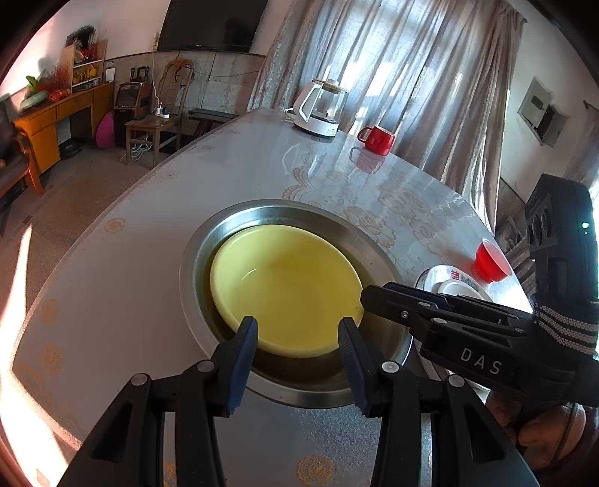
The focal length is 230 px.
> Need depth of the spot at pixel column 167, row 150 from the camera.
around 1.752 metres
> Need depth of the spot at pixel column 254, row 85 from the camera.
around 1.454 metres
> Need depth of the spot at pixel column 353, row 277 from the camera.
around 0.187 metres
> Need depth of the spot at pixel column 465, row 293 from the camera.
around 0.250 metres
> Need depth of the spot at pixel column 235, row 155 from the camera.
around 0.364 metres
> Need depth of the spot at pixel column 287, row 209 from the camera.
around 0.203 metres
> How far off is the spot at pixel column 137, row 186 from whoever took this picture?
around 0.241 metres
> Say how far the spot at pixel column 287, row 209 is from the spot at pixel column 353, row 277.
around 0.083 metres
